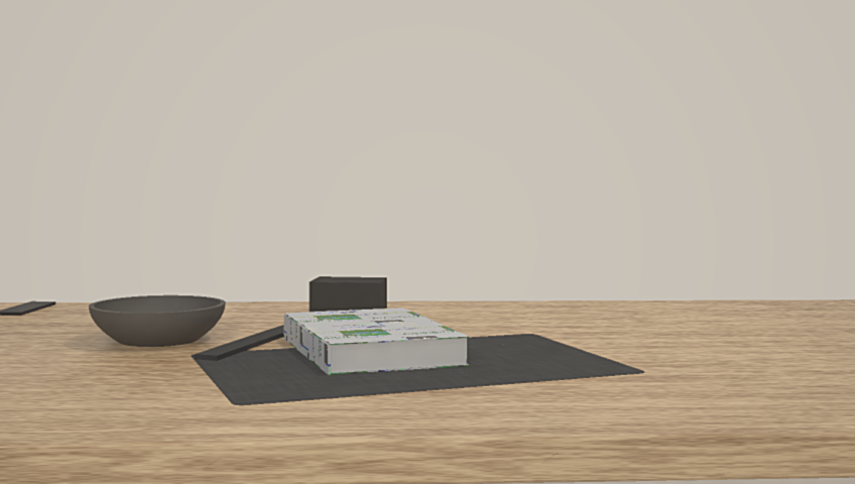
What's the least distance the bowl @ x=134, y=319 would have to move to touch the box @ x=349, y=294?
0.116 m.
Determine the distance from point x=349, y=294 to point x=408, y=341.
0.261 m.
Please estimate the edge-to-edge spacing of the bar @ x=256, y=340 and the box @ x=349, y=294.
0.041 m.
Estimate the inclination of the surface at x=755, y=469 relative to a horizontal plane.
90°.
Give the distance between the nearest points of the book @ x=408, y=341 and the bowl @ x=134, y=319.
0.056 m.
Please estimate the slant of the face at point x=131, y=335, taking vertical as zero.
44°.
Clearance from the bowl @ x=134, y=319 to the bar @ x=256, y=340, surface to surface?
0.029 m.
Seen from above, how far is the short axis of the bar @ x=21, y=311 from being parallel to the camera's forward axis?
85°.
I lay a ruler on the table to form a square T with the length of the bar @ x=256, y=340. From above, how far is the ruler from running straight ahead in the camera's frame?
72°.
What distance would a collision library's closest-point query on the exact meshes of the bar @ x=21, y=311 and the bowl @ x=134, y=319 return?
0.181 m.
